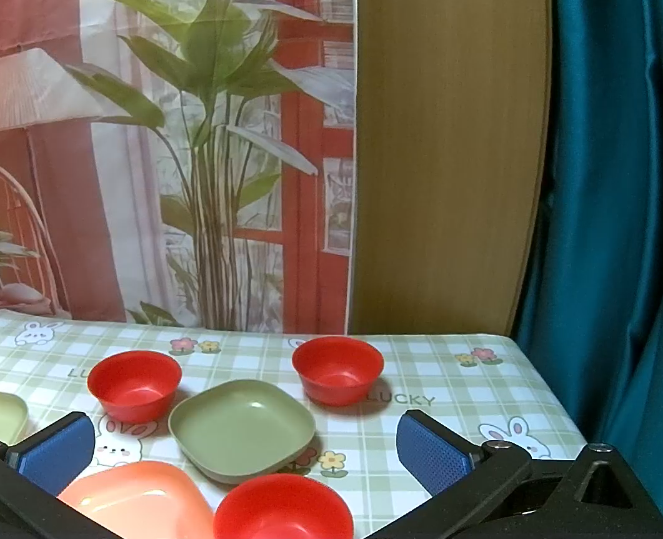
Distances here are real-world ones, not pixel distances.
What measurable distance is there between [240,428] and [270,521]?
15.3cm

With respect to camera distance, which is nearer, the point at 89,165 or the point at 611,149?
the point at 611,149

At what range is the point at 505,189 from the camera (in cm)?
71.0

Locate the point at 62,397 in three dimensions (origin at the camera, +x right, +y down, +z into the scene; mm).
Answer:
(-349, 166, 525)

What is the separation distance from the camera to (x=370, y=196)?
2.356 feet

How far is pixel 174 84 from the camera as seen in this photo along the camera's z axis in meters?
0.605

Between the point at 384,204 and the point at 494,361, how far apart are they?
0.979ft

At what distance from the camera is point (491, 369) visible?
67.9cm

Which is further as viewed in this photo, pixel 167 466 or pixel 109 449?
pixel 109 449

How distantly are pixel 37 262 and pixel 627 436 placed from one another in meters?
0.962

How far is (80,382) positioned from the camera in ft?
1.844

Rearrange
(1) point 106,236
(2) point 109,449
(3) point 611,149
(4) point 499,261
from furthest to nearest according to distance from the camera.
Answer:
(4) point 499,261 > (1) point 106,236 > (3) point 611,149 > (2) point 109,449

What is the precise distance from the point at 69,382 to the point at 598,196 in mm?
804

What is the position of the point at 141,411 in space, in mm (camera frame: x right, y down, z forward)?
(-211, 159, 479)

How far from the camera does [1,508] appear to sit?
55 mm

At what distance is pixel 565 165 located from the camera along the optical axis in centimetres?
64.5

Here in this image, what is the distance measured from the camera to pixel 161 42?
0.575 metres

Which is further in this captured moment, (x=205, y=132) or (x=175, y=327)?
(x=175, y=327)

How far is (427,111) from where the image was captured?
26.36 inches

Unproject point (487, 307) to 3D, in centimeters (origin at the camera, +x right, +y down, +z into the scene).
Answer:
(27.4, 6.1, 78.9)

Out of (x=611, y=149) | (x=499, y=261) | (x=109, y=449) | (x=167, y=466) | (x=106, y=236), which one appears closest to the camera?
(x=167, y=466)

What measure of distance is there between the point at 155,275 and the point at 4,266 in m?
0.293

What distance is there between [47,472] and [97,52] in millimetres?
651
